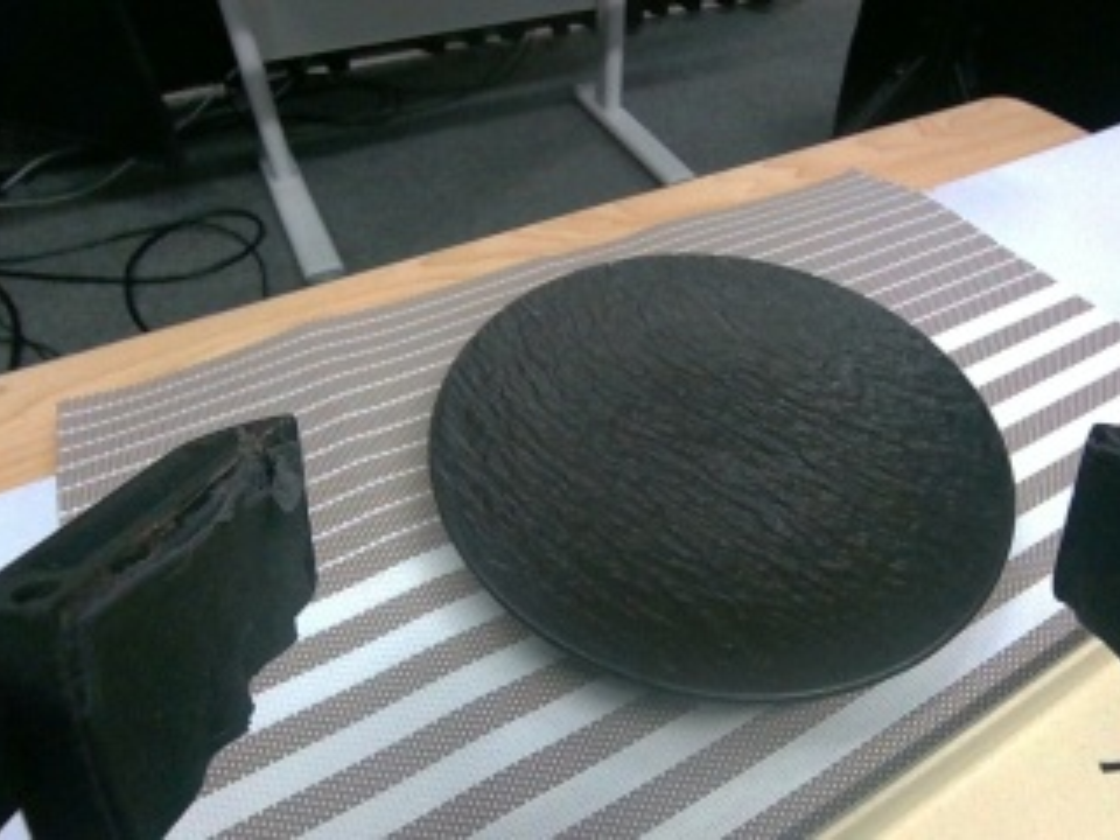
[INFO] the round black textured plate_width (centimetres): 20.1
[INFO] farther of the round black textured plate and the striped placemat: round black textured plate
